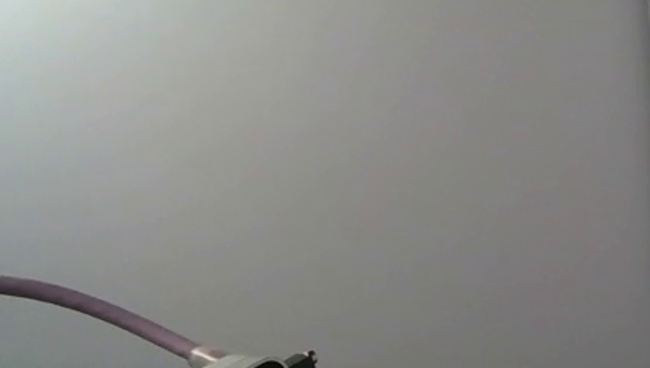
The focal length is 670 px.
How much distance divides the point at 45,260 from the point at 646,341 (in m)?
0.731

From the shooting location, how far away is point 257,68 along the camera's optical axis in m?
0.723

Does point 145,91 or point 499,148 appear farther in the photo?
point 499,148

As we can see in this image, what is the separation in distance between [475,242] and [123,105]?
40.9cm

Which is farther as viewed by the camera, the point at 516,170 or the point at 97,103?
the point at 516,170

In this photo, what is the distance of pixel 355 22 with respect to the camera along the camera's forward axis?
0.745 meters

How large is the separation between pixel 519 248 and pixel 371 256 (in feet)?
0.629

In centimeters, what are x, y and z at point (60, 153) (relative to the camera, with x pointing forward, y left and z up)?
(68.2, 24.4, 2.8)

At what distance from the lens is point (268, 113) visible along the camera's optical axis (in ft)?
2.380

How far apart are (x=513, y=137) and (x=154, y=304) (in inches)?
17.51

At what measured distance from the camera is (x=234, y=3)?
28.22 inches

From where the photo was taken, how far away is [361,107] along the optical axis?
0.748 meters

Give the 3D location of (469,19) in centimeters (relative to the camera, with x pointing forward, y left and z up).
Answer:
(77.5, -17.0, 19.3)

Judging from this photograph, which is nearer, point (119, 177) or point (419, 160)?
point (119, 177)

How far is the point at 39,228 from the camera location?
0.678 meters

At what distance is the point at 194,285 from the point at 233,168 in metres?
0.126

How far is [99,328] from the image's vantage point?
0.687 meters

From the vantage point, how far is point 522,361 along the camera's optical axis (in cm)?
80.0

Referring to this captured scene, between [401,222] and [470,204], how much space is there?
0.296 feet

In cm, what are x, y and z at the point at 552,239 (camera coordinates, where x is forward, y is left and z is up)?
(80.8, -28.7, -7.0)

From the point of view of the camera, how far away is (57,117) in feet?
2.238
